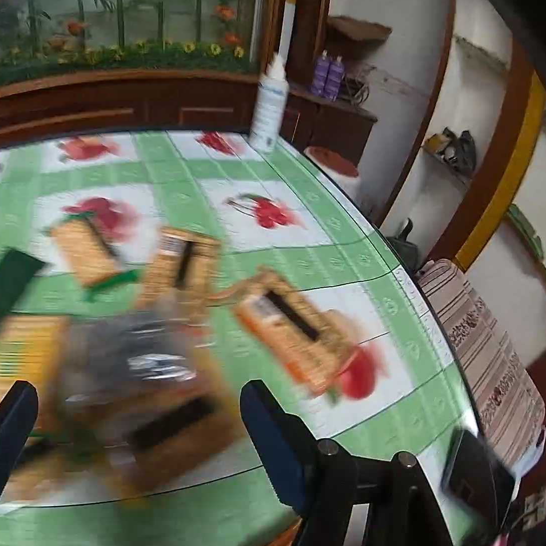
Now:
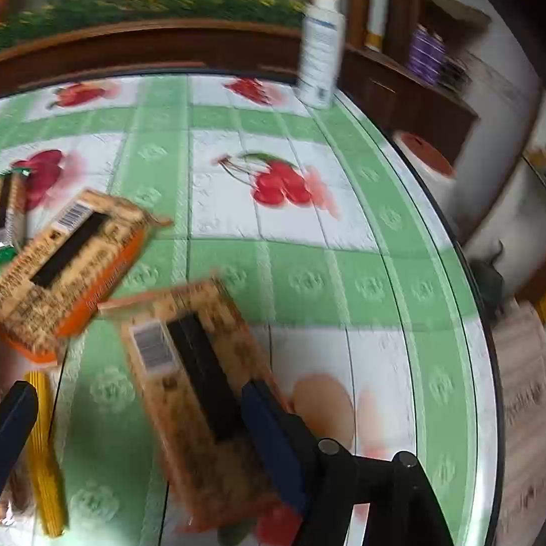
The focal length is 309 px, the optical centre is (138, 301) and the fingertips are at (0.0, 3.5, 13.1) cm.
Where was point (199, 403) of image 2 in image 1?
[298, 327]
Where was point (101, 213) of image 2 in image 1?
[189, 241]
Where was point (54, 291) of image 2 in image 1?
[189, 291]
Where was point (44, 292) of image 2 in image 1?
[184, 293]
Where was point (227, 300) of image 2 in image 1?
[281, 279]
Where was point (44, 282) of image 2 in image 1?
[180, 286]
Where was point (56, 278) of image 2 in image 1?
[183, 284]
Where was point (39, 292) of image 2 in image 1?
[181, 293]
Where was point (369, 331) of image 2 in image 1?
[344, 285]
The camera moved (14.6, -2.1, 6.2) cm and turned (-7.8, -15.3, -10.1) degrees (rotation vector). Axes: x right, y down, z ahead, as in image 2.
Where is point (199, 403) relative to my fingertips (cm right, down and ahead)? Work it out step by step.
In image 1: (298, 327)
Lens distortion: too large to triangulate
Estimated depth ~ 11.6 cm
Right of the camera ~ 2.4 cm
Down from the camera ~ 4.0 cm
From the fingertips = (right, down, depth) - fingertips = (2.4, 4.0, 11.6) - (0.0, 3.5, 13.1) = (2.4, 0.5, -1.5) cm
Would closing now pinch that exact spot? maybe
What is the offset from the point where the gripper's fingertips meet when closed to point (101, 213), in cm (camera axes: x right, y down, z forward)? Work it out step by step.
In image 1: (189, 241)
Lens distortion: small
With the camera's turn undone = (189, 241) rotated by (7.8, 15.3, 10.1) degrees = (299, 207)
Disparity in x = 299 - 101 = 198 px
Pixels from centre = 299 - 138 = 161 px
Depth = (focal length * move right - pixels from centre * move ahead) / disparity = (309 * 14.6 - 161 * 6.2) / 198 = (4511.4 - 998.2) / 198 = 3513.2 / 198 = 17.7 cm
Right of the camera ~ -2.2 cm
Down from the camera ~ -5.2 cm
From the fingertips = (right, down, depth) - fingertips = (-2.2, -5.2, 17.7) - (0.0, 3.5, 13.1) = (-2.2, -8.7, 4.6) cm
Would closing now pinch that exact spot? no
